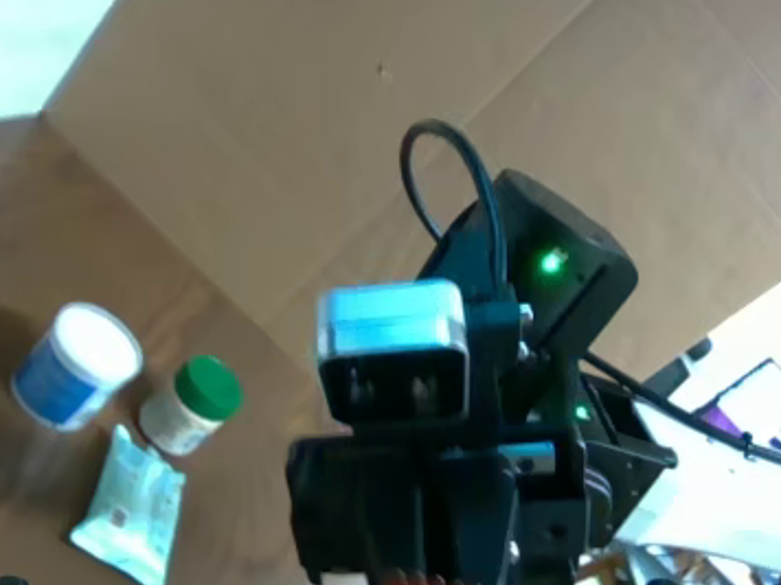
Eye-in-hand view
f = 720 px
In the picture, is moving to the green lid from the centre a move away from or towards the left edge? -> towards
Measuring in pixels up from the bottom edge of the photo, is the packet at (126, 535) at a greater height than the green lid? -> no
